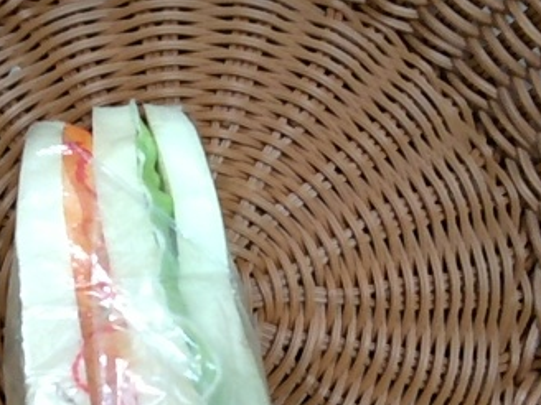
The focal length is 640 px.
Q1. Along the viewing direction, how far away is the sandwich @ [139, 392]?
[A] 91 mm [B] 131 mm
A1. [B]

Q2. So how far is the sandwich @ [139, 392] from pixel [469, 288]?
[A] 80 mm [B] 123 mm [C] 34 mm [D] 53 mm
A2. [B]

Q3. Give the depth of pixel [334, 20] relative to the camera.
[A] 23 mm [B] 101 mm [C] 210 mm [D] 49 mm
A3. [C]

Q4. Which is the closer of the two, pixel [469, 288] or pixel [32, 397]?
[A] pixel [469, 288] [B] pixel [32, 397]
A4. [B]

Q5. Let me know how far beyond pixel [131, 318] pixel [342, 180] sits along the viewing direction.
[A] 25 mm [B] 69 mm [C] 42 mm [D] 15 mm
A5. [B]

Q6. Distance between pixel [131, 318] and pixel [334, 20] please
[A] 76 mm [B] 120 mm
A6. [B]

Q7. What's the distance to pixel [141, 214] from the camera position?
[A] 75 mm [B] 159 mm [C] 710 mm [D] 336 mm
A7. [B]

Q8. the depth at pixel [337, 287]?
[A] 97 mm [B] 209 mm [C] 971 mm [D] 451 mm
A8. [B]

